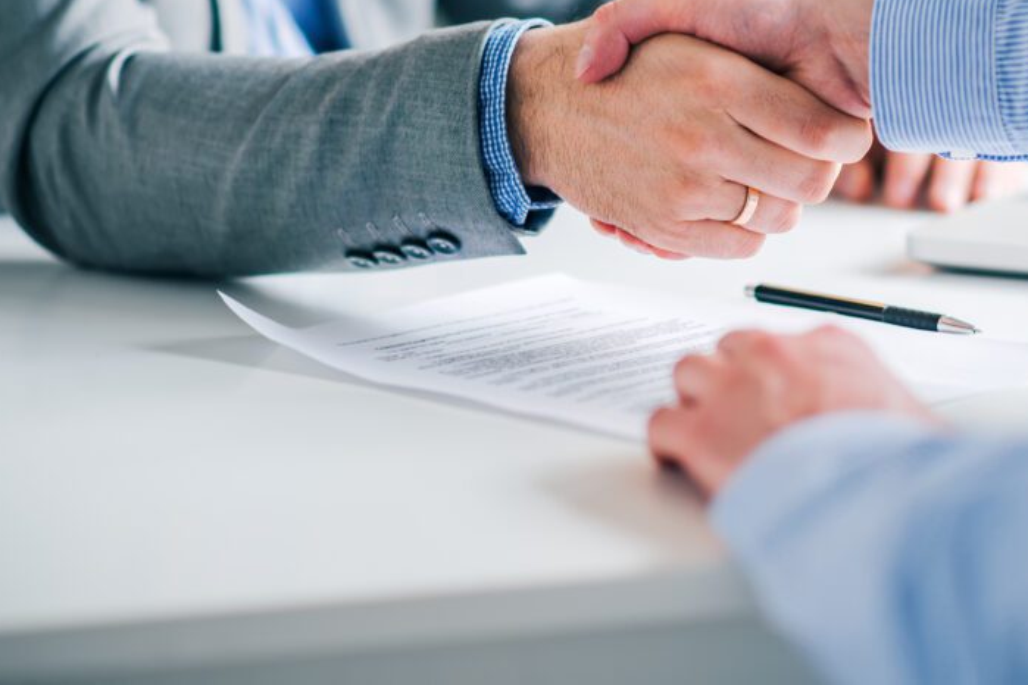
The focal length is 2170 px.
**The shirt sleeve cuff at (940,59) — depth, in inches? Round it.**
Close to 34 in.

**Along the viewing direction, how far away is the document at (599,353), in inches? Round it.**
The document at (599,353) sits about 33 in away.

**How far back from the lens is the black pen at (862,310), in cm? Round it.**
About 88 cm from the camera.

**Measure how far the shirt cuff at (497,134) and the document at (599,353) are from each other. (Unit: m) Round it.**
That's roughly 0.11 m.

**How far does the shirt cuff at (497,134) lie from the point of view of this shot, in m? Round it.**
The depth is 0.89 m.

